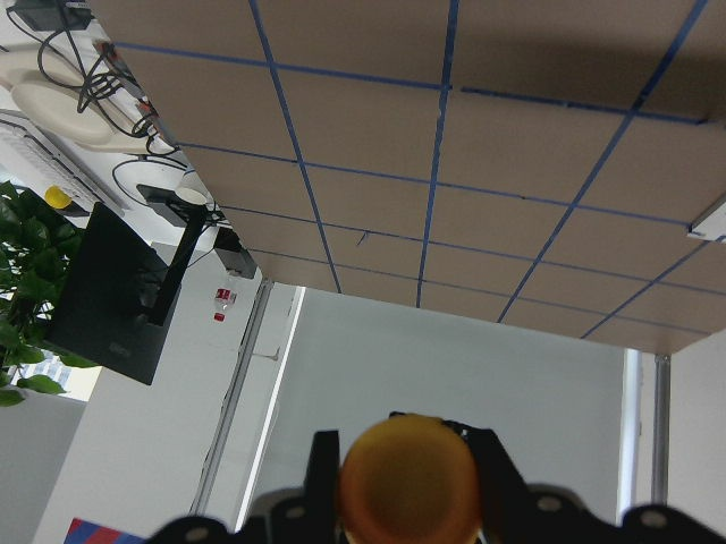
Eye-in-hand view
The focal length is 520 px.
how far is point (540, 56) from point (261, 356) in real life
approximately 86.6 inches
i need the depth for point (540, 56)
approximately 24.1 inches
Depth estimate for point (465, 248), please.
approximately 44.9 inches
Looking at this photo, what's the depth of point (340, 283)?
approximately 60.3 inches
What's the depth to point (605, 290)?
approximately 46.8 inches
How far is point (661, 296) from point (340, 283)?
approximately 32.3 inches
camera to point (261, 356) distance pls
approximately 101.3 inches
